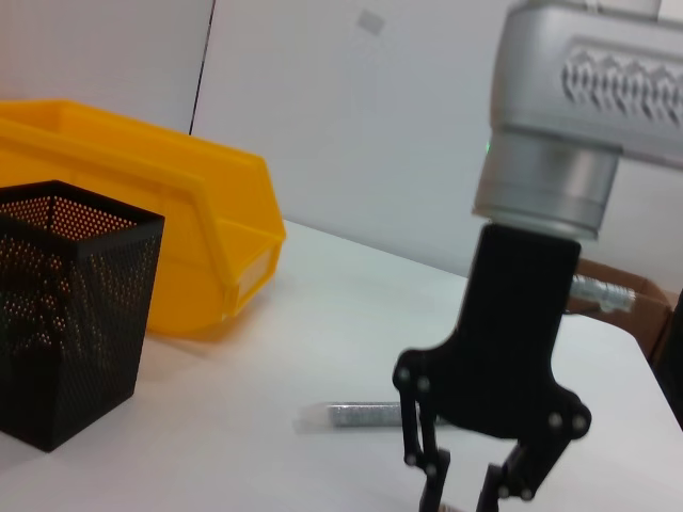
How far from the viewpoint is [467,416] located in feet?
0.915

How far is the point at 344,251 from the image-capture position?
2.533 ft

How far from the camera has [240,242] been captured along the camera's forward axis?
0.541 m

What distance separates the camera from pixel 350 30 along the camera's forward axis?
30.53 inches

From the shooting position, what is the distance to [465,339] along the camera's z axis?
0.275 m

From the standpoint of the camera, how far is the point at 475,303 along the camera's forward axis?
0.273 meters

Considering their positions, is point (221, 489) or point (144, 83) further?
point (144, 83)

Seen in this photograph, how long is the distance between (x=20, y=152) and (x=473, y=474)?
1.147 feet

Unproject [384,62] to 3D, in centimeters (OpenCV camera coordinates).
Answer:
(6.0, -23.5, 77.8)

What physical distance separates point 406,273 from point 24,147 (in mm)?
440

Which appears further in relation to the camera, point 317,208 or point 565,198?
point 317,208

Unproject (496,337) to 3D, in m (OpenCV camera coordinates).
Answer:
(0.068, 0.033, 0.271)

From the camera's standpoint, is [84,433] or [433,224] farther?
[433,224]

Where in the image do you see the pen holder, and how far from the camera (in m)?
(64, 319), 0.294 m

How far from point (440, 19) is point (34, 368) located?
2.004ft

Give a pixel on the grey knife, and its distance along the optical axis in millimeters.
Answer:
(351,417), 401 millimeters

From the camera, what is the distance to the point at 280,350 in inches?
18.98

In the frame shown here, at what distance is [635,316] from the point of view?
232.2 centimetres

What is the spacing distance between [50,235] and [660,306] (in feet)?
7.814
